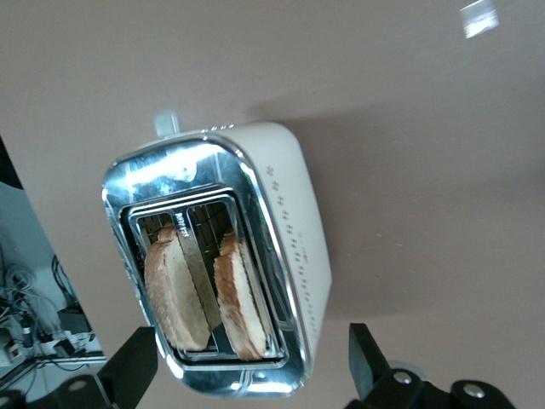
Operator: The surface at (183, 172) is it farther from camera than the surface at (409, 110)? Return JSON.
Robot: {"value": false}
Operator: Quick sanity check: the surface at (140, 164) more than 200 millimeters out from the camera? Return JSON.
Robot: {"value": true}
Operator: What's the depth of the surface at (312, 115) in this frame, in mm? Return JSON.
Robot: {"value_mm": 398}
Operator: Distance of the surface at (457, 274) from the lens, in mm? Return JSON.
Robot: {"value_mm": 407}
Operator: depth check: the surface at (218, 366) beyond the surface at (73, 220)? Return JSON.
Robot: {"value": false}
Operator: Now find how far the surface at (183, 172) is from the surface at (457, 274). In mm, please. Return JSON.
Robot: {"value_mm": 351}
Operator: Give the 3D distance separating the surface at (409, 110) and the surface at (73, 220). In mm, please. Return JSON.
Robot: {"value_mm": 533}
